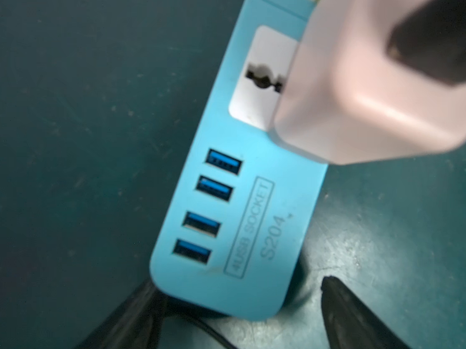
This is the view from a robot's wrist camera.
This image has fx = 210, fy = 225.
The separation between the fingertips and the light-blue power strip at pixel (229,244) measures 3.5 centimeters.
